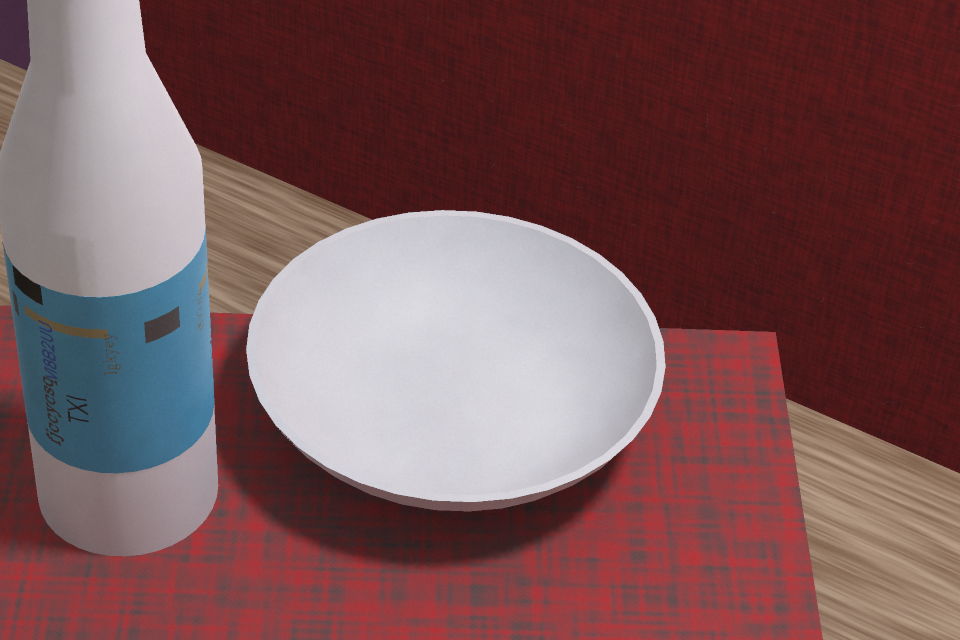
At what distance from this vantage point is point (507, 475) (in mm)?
719

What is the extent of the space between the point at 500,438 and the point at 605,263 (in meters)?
0.076

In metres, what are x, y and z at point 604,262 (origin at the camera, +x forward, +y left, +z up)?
(0.757, -0.045, 0.021)

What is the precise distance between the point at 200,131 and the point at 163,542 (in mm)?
738

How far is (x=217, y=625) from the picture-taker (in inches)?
26.43

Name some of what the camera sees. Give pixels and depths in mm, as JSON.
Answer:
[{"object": "bowl", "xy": [455, 359], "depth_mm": 759}]

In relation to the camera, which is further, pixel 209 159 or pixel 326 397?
pixel 209 159

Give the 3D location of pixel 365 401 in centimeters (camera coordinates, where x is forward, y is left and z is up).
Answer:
(74.2, 4.0, -2.9)

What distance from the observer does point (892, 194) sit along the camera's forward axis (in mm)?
1130

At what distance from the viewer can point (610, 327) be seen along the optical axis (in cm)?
75.1

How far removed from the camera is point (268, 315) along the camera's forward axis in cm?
73.2

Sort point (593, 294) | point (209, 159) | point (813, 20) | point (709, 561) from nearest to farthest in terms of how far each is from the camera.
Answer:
point (709, 561) < point (593, 294) < point (209, 159) < point (813, 20)

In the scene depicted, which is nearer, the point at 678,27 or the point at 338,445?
the point at 338,445

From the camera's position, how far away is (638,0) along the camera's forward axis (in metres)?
1.143

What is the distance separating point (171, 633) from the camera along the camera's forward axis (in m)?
0.668

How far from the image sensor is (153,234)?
0.603 metres

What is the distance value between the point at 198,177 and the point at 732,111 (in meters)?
0.586

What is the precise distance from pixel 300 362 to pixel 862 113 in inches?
18.53
